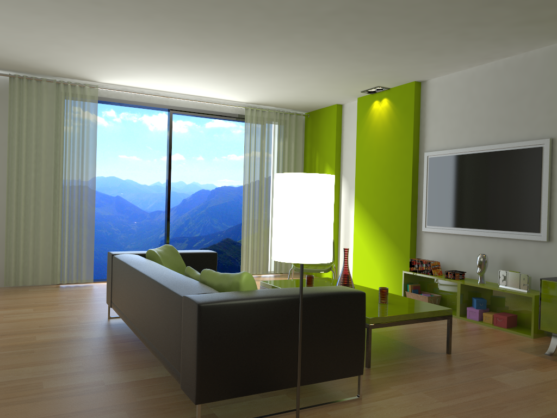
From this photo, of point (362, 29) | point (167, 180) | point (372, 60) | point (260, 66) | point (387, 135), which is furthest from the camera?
point (167, 180)

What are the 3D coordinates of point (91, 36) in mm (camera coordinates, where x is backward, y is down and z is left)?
(-4519, -1618, 1750)

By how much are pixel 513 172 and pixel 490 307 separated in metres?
1.37

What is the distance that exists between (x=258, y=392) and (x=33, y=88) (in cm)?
514

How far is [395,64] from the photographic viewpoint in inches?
202

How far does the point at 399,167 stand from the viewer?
5981 mm

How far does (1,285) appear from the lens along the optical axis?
593cm

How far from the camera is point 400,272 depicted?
592 centimetres

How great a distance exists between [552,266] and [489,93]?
72.7 inches

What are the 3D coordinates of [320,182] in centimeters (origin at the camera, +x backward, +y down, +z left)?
(-212, -12, -18)

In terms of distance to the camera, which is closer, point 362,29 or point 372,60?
point 362,29

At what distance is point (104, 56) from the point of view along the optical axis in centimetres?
516

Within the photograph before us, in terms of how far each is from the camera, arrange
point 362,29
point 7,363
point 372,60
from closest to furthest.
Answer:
1. point 7,363
2. point 362,29
3. point 372,60

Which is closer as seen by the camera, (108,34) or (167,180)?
(108,34)

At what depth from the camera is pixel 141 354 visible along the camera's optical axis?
3.47 meters

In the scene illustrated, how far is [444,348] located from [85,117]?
16.5 feet

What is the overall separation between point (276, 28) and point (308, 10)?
0.46m

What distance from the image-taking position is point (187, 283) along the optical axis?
2818 mm

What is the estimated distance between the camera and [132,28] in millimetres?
4289

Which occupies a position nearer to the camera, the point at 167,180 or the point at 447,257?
the point at 447,257

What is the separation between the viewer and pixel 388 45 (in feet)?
14.9

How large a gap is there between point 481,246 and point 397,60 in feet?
6.94

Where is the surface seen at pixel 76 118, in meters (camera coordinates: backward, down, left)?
(-6.17, -1.15, 2.58)
